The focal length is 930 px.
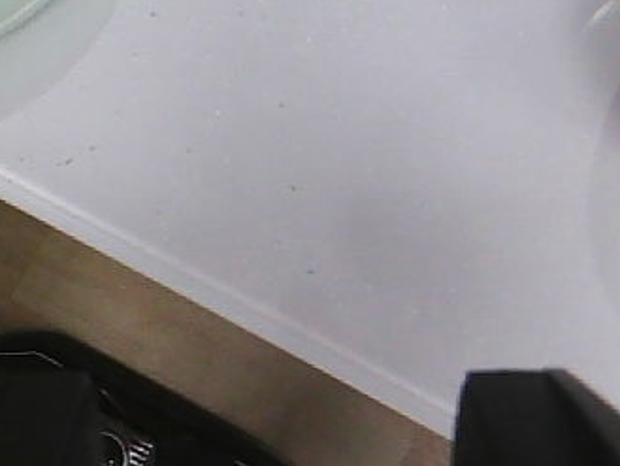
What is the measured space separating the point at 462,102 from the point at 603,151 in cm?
4.9

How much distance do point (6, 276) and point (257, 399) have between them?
1.113ft

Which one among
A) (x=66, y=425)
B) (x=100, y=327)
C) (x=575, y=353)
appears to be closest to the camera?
(x=66, y=425)

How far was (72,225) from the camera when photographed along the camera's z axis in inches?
12.71

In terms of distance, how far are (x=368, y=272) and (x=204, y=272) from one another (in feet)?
0.183

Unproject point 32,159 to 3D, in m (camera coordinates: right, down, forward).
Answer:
(-0.099, -0.026, 0.326)

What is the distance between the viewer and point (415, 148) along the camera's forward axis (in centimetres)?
32.1

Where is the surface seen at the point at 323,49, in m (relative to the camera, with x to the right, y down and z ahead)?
(0.005, -0.065, 0.328)

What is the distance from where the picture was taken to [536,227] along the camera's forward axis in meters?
0.315

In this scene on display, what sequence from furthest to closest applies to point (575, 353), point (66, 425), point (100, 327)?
point (100, 327) → point (575, 353) → point (66, 425)

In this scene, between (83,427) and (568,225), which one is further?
(568,225)

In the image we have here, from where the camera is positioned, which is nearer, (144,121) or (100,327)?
(144,121)

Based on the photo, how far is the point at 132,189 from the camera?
12.72 inches

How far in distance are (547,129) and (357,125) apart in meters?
0.064

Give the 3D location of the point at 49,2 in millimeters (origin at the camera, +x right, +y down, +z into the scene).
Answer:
(-96, -85, 334)

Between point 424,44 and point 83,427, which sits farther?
point 424,44

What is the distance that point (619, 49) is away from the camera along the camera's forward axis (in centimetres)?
32.3

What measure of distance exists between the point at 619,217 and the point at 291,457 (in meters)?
0.786

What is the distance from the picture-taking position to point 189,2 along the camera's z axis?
33.2cm

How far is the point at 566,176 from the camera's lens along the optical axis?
0.317m

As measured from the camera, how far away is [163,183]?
0.323m

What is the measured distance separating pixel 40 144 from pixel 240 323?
9.7cm

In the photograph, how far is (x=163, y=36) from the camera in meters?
0.331
